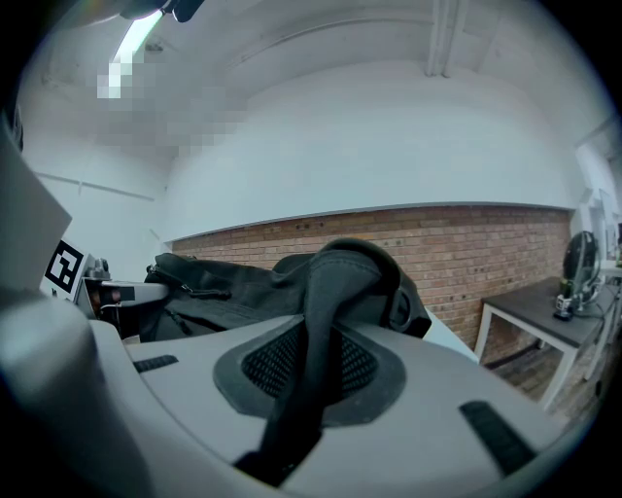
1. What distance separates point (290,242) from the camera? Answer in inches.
44.5 in or so.
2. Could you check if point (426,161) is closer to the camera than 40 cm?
nope
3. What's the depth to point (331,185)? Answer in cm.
Depth: 91.3 cm.
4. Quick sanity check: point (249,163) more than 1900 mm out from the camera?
nope
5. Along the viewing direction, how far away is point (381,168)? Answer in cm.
Roughly 81.3 cm from the viewpoint.
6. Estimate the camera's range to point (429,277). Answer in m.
About 0.809 m from the camera.
